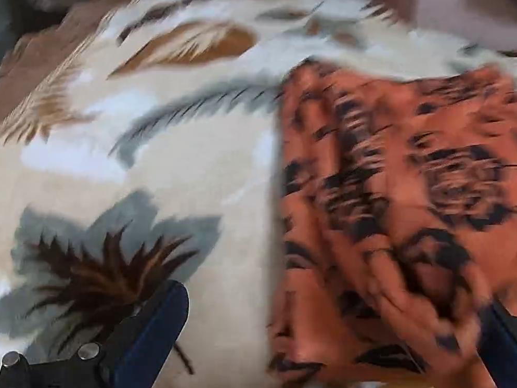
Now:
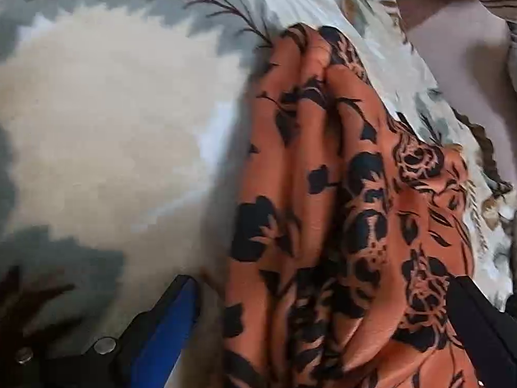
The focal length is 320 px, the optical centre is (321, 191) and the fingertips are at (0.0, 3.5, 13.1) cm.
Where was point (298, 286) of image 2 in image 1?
[327, 190]
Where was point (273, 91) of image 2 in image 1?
[289, 112]
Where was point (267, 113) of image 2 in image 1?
[288, 123]
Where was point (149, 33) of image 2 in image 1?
[203, 123]
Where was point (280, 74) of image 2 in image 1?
[290, 102]
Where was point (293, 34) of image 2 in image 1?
[289, 78]
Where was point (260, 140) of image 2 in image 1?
[287, 137]
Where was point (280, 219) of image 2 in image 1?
[305, 166]
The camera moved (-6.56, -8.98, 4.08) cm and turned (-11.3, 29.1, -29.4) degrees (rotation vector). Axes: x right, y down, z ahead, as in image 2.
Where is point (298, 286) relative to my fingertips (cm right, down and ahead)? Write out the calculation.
Same point in image 1: (327, 190)
Lens distortion: small
Corrected for the turn = (327, 190) rotated by (11.3, -29.1, 29.4) degrees = (174, 81)
Shift in y = 81 - 286 = -205 px
Pixels from centre = 81 - 191 = -110 px
Depth = (focal length * move down - pixels from centre * move ahead) / shift = (320 * (-8.98) - (-110) * 4.08) / (-205) = (-2873.6 - (-448.8)) / (-205) = -2424.8 / (-205) = 11.8 cm
Right of the camera = (x - centre x) * depth / focal length = (298 - 321) * 11.8 / 320 = -0.8 cm
Down from the camera = (y - centre y) * depth / focal length = (286 - 191) * 11.8 / 320 = 3.5 cm
From the fingertips = (right, down, depth) - fingertips = (-0.8, 3.5, 11.8) - (0.0, 3.5, 13.1) = (-0.8, 0.0, -1.3) cm
Between the fingers? yes
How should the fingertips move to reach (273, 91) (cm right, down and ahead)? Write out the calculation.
Same point in image 1: (289, 112)
Lens distortion: small
Corrected for the turn = (289, 112) rotated by (11.3, -29.1, 29.4) degrees = (175, -33)
Shift in y = -33 - 91 = -124 px
Pixels from centre = -33 - 191 = -224 px
Depth = (focal length * move down - pixels from centre * move ahead) / shift = (320 * (-8.98) - (-224) * 4.08) / (-124) = (-2873.6 - (-913.92)) / (-124) = -1959.68 / (-124) = 15.8 cm
Right of the camera ~ -2.5 cm
Down from the camera ~ -5.1 cm
From the fingertips = (right, down, depth) - fingertips = (-2.5, -5.1, 15.8) - (0.0, 3.5, 13.1) = (-2.5, -8.6, 2.7) cm
Between the fingers? no
